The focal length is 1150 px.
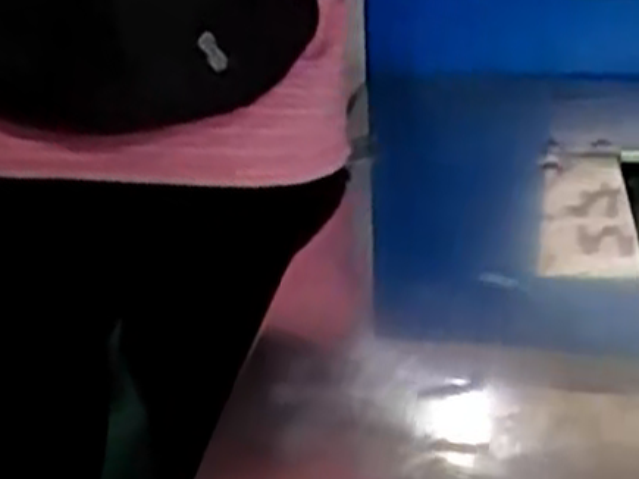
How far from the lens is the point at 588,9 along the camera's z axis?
1139 millimetres

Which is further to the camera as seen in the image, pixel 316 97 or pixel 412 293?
pixel 412 293

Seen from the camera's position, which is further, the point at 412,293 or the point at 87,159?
the point at 412,293

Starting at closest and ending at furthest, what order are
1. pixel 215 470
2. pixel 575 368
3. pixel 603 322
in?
pixel 215 470 < pixel 603 322 < pixel 575 368

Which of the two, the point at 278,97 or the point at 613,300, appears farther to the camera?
the point at 613,300

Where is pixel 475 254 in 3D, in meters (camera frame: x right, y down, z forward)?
(0.174, 0.017, 1.277)

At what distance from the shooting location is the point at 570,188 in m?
1.13

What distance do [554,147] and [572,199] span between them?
172 millimetres

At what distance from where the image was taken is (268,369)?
0.97 m

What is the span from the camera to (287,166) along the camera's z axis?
0.82 meters

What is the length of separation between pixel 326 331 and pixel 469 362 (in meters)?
0.50

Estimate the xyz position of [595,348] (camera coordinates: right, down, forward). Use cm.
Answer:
(30.1, 11.9, 122.7)

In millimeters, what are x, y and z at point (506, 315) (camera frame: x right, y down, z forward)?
(212, 86, 1288)

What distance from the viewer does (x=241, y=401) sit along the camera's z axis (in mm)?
1009

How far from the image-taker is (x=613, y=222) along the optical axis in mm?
1218

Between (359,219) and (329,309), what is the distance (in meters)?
0.17

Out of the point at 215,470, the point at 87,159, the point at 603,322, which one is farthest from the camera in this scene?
the point at 603,322

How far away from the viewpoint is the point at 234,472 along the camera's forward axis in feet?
3.45

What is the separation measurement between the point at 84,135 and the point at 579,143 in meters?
0.48

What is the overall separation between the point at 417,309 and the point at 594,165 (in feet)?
1.29

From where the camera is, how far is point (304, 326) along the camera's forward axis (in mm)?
920

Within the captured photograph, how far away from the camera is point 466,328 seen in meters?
1.35

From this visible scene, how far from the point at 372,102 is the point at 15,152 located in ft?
1.65
